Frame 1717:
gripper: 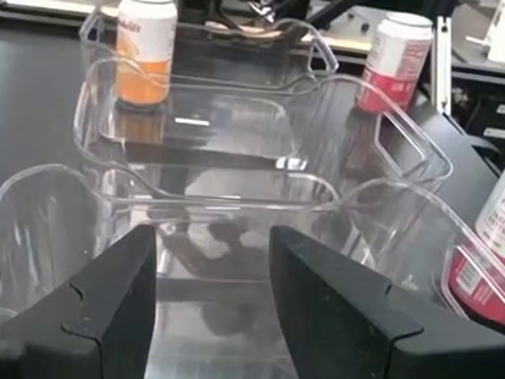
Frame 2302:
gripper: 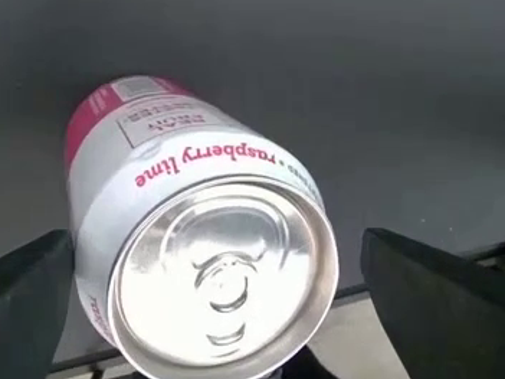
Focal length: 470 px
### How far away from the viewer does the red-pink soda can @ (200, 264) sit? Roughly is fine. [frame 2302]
Maybe 11 cm.

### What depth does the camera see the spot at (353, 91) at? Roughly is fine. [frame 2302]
25 cm.

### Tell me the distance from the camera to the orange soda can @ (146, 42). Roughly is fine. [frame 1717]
It's roughly 49 cm from the lens.

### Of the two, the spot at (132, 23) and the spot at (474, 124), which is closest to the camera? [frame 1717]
That would be the spot at (132, 23).

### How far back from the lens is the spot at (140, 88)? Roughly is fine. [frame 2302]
I'd say 16 cm.

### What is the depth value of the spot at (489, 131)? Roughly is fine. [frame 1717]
Looks like 88 cm.

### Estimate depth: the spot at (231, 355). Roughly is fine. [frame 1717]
Looks like 31 cm.

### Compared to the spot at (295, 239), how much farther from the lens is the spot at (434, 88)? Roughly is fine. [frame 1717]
63 cm behind.

